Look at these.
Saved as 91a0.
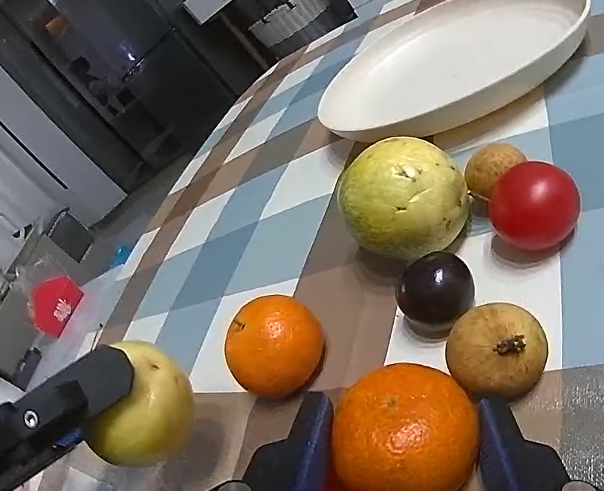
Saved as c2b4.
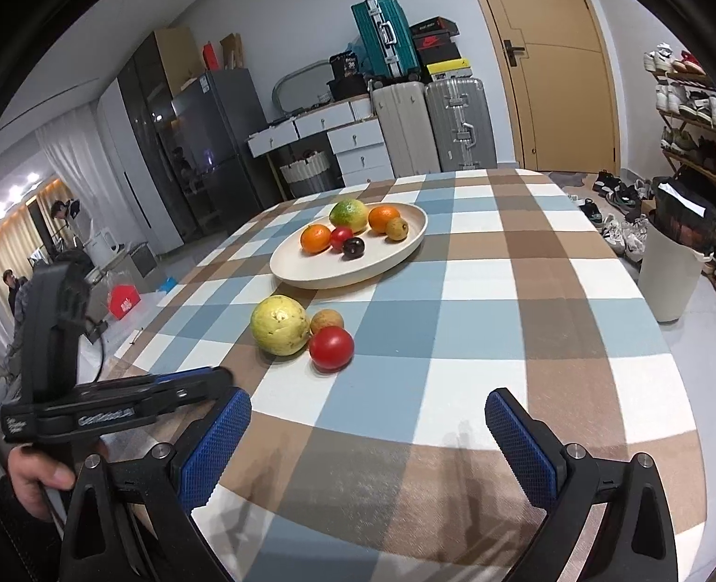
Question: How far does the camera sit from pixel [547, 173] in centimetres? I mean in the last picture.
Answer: 204.7

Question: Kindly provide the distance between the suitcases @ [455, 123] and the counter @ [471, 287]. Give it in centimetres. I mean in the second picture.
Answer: 192.5

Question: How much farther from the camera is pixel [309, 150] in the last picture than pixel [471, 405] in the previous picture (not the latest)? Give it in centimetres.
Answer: 215.7

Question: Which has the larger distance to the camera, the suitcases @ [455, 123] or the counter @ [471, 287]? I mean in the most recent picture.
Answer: suitcases

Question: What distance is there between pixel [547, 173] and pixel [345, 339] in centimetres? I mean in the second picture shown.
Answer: 277.0

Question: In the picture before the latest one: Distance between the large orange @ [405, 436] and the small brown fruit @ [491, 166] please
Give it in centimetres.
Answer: 11.6

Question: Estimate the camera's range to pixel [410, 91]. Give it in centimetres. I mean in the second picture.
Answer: 164.1

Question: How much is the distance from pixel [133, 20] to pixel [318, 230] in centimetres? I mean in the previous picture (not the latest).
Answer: 244.0

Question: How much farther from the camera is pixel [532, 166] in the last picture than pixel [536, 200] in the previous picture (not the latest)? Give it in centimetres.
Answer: 199.0

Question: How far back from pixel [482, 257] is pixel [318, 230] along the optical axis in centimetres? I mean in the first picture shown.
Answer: 9.6

